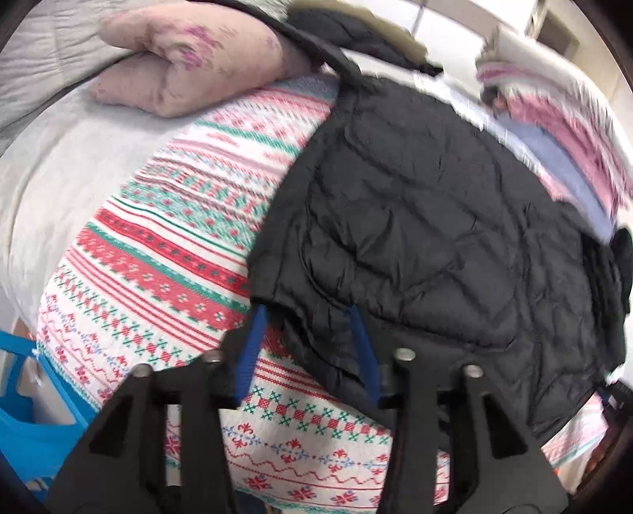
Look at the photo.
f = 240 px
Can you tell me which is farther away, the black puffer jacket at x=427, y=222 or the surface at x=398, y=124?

The more distant is the surface at x=398, y=124.

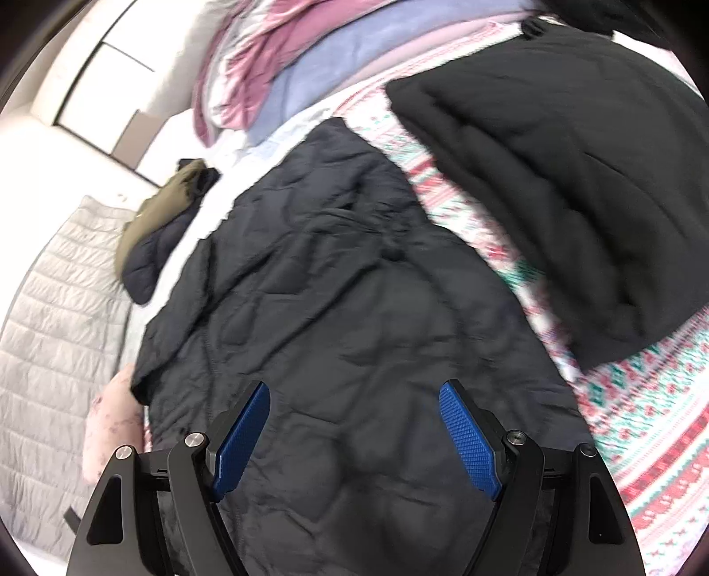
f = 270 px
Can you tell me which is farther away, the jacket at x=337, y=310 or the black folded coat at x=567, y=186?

The more distant is the jacket.

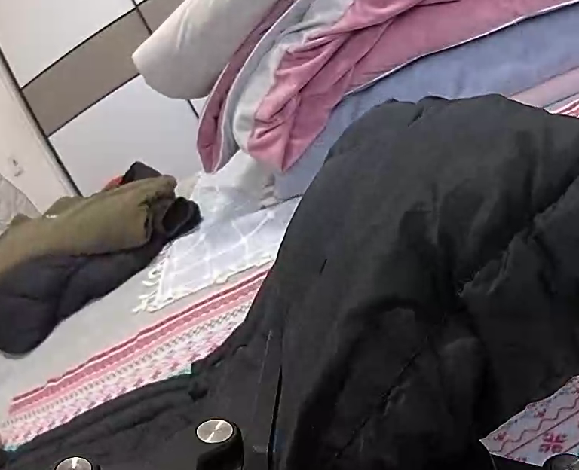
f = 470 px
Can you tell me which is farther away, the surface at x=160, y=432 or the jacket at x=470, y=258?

The more distant is the surface at x=160, y=432.

